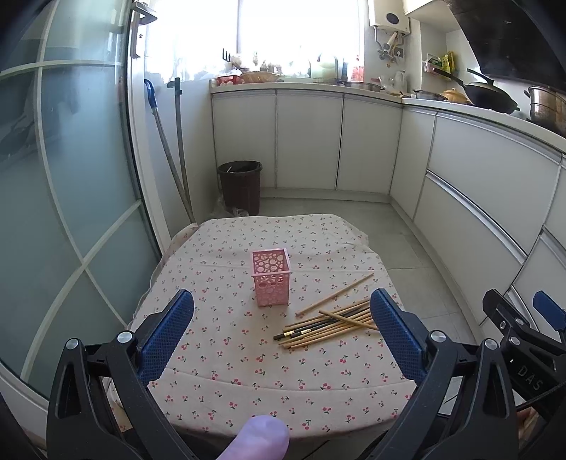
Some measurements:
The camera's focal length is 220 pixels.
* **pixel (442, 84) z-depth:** 41.4 in
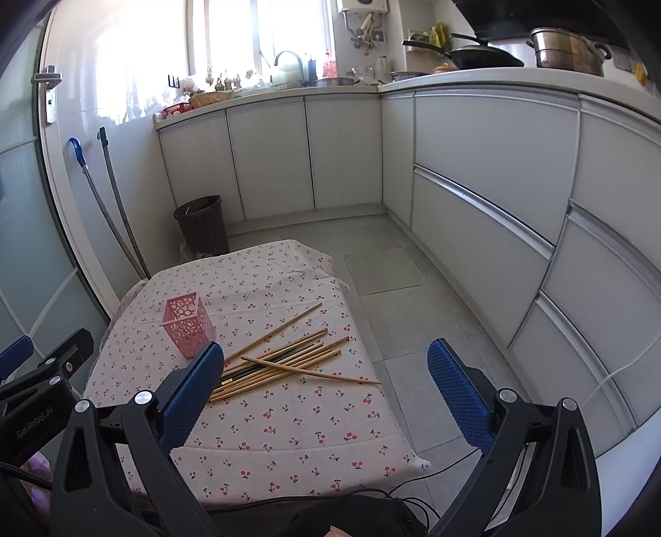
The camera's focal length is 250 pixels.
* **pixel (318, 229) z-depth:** 56.0 in
